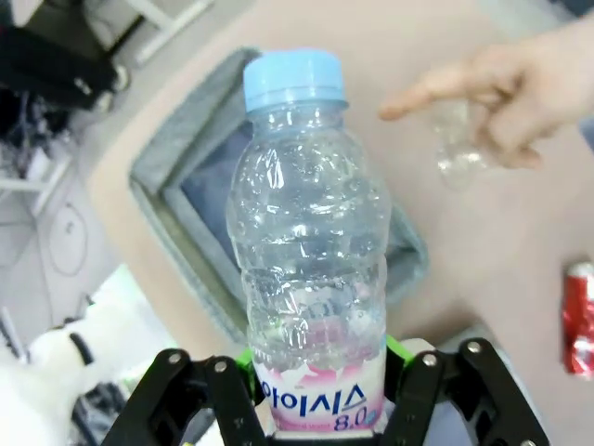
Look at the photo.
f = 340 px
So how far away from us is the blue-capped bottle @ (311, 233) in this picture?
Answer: The depth of the blue-capped bottle @ (311, 233) is 8.4 cm.
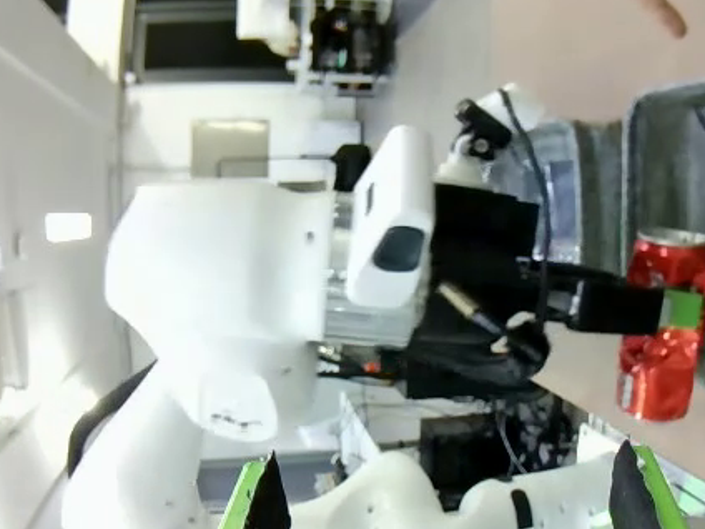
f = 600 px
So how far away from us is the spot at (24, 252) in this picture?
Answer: The depth of the spot at (24, 252) is 314.9 cm.
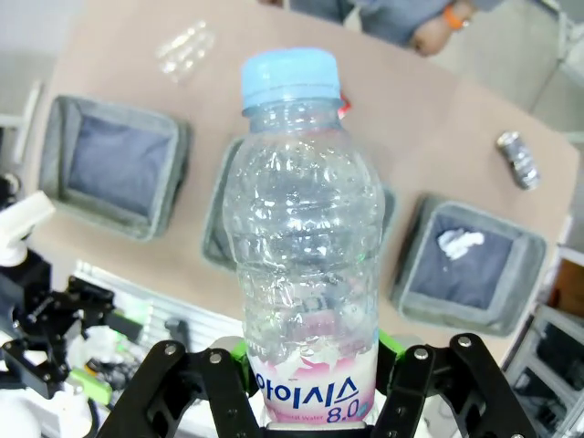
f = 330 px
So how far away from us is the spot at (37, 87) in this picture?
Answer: The depth of the spot at (37, 87) is 137.4 cm.
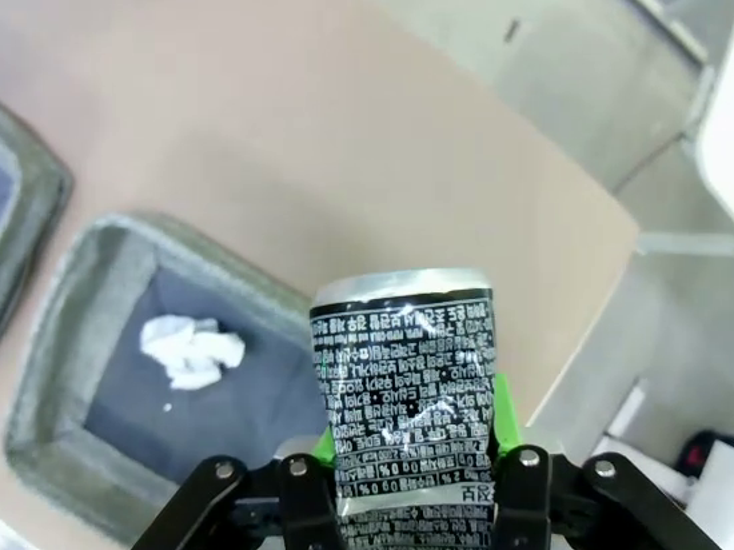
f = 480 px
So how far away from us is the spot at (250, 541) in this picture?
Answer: The depth of the spot at (250, 541) is 10.4 cm.
